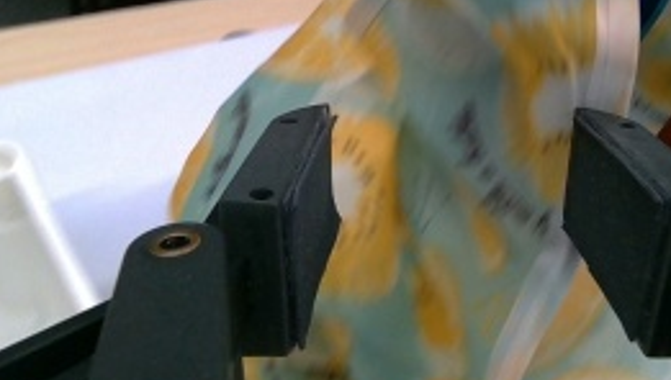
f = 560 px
### Let me know the depth of the surface at (253, 11). Use millimetres. Leave out the unit.
486

### From the camera, how far is the surface at (579, 178)? Use millimetres. Leave out the unit.
94

### The surface at (253, 11) to the surface at (623, 193), how far? Use millimetres. Leave out the unit.
451

### How far back from the surface at (145, 106) is the surface at (86, 24) along the optical axis? Use millimetres. Leave out the unit.
72

### Depth to the surface at (309, 132), please. Use millimetres. Leave out the unit.
99

### closer one? the surface at (176, 55) / the surface at (623, 193)
surface at (623, 193)

### What is the true 3D distance from the surface at (309, 132) to the surface at (176, 55)? Use millimetres. Leave out the unit.
342

